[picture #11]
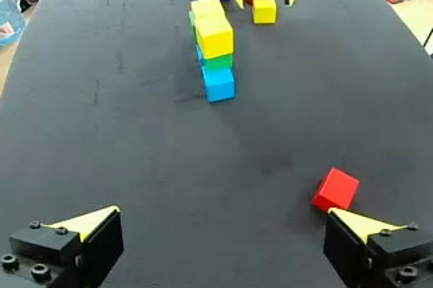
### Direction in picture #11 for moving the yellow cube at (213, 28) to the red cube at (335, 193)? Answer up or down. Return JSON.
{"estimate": "down"}

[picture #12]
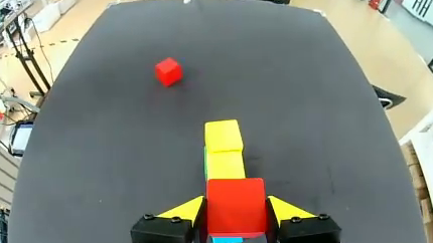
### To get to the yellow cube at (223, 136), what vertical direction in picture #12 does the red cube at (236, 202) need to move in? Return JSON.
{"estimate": "up"}

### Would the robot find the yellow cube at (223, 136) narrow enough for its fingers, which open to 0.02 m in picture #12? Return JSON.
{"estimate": false}

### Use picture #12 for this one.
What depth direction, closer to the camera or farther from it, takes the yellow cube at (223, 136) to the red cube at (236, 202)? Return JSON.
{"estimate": "closer"}

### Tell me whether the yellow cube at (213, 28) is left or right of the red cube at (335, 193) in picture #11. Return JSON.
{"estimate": "left"}

